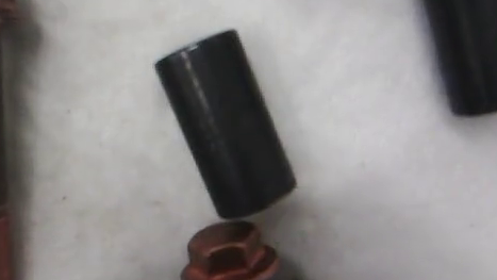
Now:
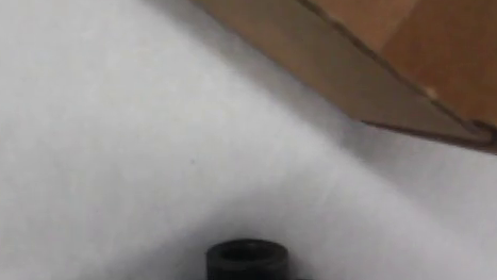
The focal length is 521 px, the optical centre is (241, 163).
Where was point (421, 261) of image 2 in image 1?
out of view
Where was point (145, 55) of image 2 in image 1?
out of view
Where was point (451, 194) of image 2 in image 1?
out of view
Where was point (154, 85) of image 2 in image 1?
out of view
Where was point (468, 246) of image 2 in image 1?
out of view
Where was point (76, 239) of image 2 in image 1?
out of view
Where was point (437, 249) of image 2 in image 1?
out of view
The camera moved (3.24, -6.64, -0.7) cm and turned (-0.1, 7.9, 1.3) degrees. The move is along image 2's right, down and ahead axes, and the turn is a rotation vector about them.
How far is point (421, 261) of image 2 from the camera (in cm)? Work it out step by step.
Match in image 1: out of view, so can't triangulate
Depth by eye ≈ 12.4 cm
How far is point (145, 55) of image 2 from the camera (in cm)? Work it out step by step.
Match in image 1: out of view, so can't triangulate
Depth by eye ≈ 10.1 cm
